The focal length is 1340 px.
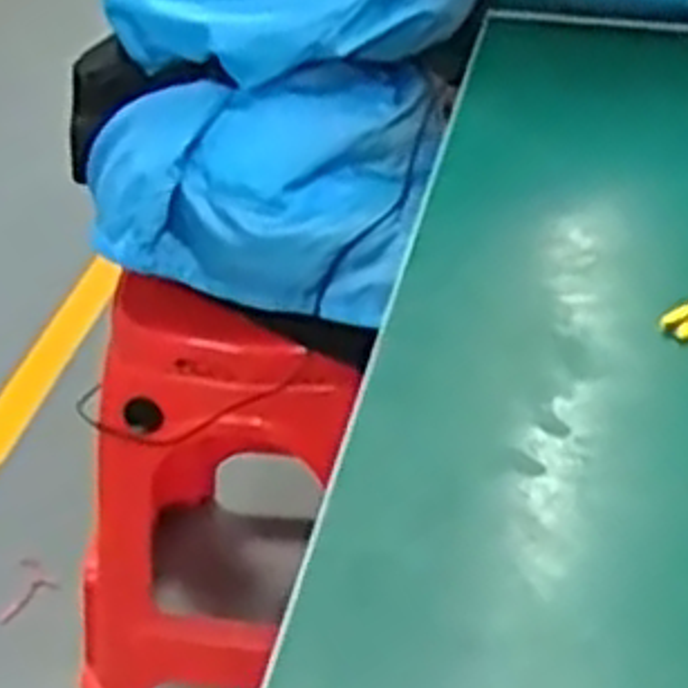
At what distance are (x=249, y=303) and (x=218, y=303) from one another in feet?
0.103

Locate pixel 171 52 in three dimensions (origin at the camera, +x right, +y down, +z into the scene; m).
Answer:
(-0.140, -0.236, 1.093)

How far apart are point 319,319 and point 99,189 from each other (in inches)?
8.78

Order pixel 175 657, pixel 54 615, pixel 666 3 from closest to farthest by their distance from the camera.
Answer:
pixel 666 3
pixel 175 657
pixel 54 615

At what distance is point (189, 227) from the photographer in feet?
3.684

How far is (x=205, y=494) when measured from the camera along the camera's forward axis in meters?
1.699

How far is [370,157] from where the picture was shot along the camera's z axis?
3.753 feet

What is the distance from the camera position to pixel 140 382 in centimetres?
123.5

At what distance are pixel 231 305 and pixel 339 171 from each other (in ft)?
0.484

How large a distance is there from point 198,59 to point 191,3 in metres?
0.044

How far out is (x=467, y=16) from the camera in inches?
42.49

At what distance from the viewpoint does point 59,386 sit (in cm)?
178.0

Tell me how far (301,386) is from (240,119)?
236mm

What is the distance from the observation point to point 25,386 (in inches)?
73.16

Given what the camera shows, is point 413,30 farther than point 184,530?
No

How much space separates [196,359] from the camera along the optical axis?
47.62 inches

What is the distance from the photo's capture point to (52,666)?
1501mm

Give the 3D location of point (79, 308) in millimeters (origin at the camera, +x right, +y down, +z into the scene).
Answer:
(-397, -54, 2003)

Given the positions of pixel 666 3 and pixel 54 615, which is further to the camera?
pixel 54 615

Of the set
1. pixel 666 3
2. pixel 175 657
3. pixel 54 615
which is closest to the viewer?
pixel 666 3

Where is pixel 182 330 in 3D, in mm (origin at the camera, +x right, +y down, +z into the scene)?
(-145, -12, 1205)

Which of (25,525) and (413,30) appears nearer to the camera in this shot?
(413,30)

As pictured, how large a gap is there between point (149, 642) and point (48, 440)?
427mm
